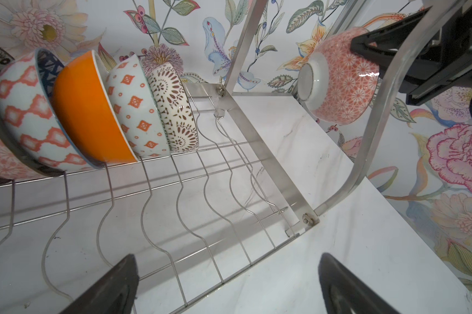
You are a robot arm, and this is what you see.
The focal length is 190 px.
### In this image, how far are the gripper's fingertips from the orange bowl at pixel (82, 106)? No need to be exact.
Approx. 165 mm

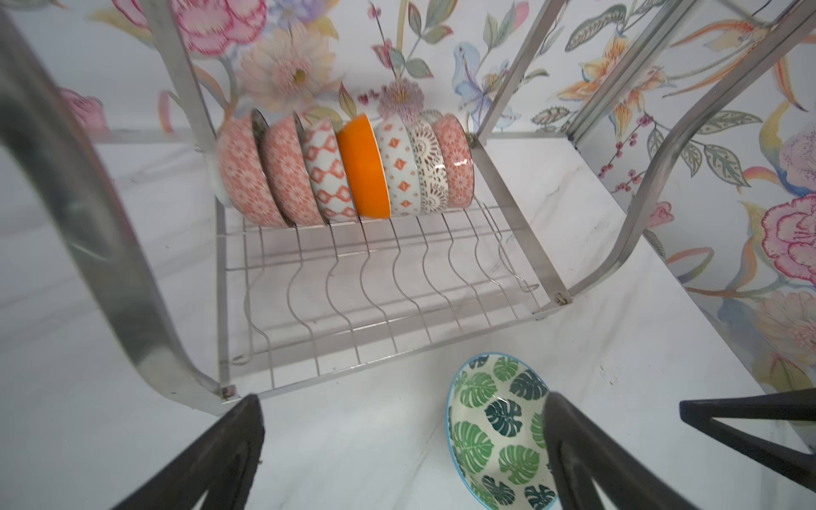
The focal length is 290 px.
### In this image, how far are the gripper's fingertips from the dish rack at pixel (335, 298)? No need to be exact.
Approx. 255 mm

